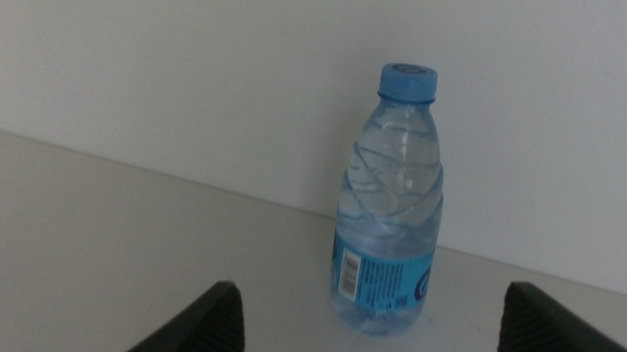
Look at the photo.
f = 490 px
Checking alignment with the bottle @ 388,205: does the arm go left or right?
right
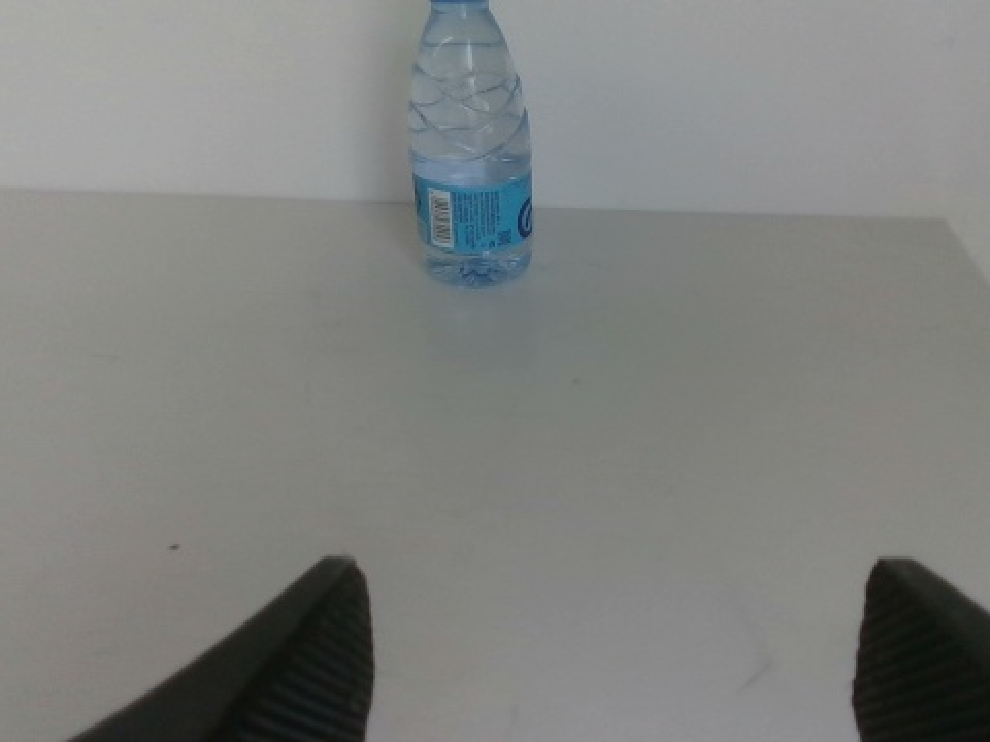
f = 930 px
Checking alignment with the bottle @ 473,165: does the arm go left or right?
left
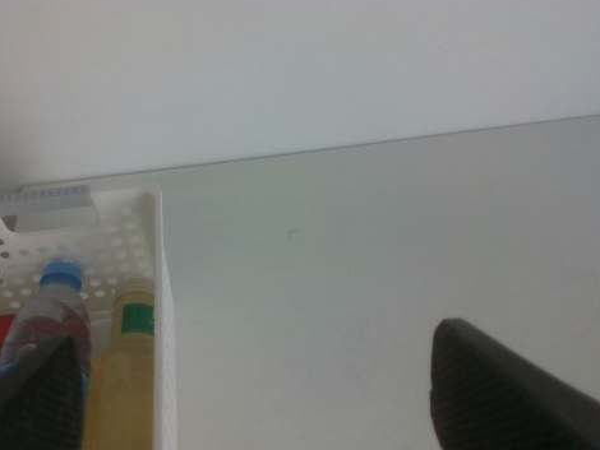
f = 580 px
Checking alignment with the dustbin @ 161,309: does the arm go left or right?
left
